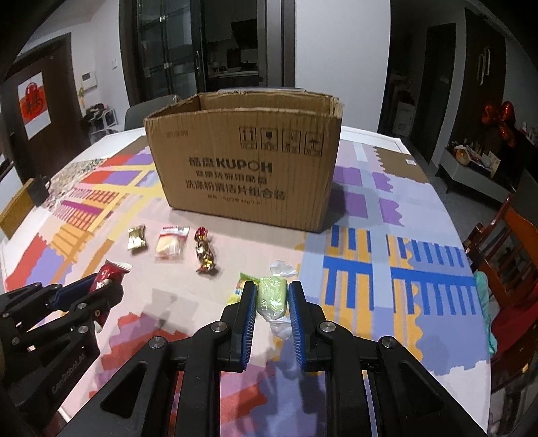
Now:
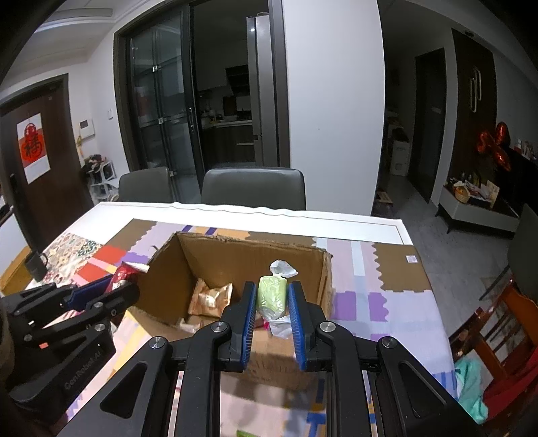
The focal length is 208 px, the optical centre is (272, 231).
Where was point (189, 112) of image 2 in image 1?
[196, 56]
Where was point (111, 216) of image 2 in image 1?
[117, 141]
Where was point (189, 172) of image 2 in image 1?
hidden
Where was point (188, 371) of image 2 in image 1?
on the gripper
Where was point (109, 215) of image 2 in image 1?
[115, 140]
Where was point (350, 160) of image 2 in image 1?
[353, 103]
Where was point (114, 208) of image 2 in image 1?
[121, 136]
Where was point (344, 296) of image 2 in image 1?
[349, 172]
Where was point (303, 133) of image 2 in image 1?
[309, 75]
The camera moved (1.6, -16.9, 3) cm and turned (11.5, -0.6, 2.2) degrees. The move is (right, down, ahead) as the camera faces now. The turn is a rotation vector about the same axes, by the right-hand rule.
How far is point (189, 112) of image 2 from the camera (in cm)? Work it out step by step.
Match in image 1: (196, 56)
Lens distortion: too large to triangulate
Estimated depth ~ 130.3 cm
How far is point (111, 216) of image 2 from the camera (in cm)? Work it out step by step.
Match in image 1: (117, 141)
Lens distortion: too large to triangulate
Estimated depth ~ 71.9 cm
